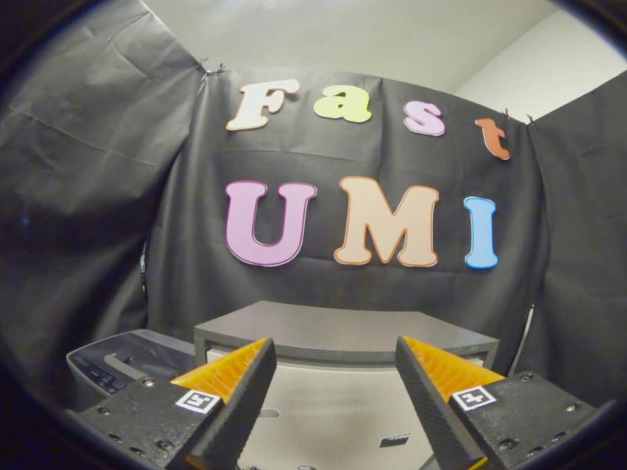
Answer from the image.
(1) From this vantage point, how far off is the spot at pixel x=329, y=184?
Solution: It's 71.6 cm away.
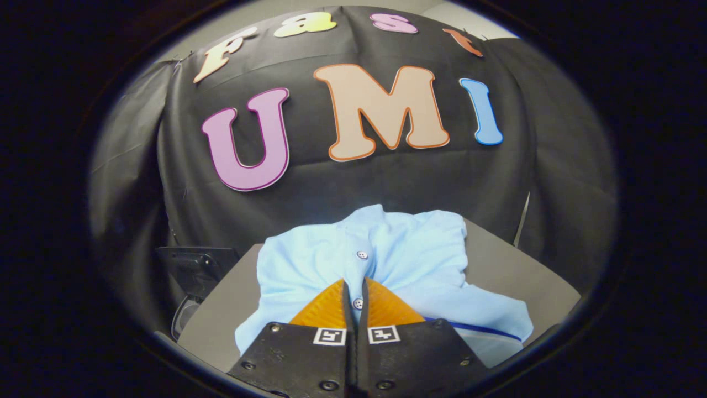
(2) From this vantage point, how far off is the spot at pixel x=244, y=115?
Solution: It's 33.4 cm away.
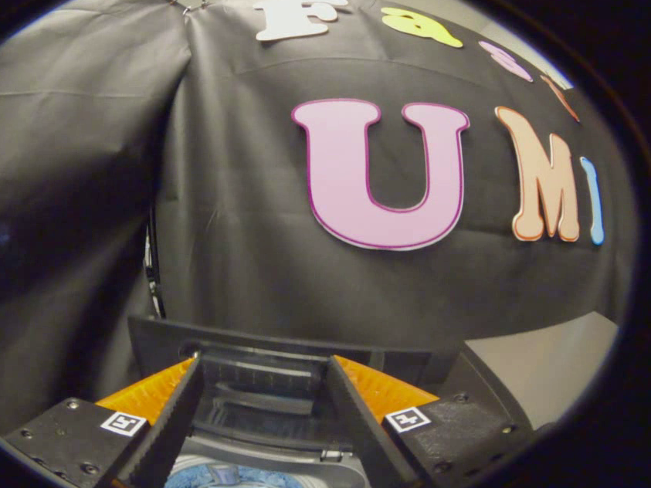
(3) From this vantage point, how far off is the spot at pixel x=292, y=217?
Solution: It's 39.8 cm away.
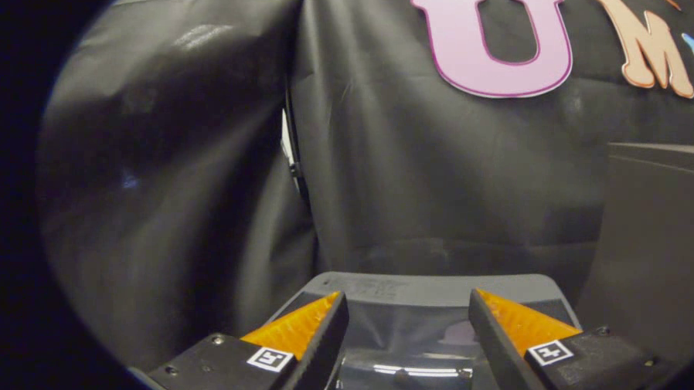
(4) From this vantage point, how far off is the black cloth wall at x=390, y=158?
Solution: It's 38.4 cm away.
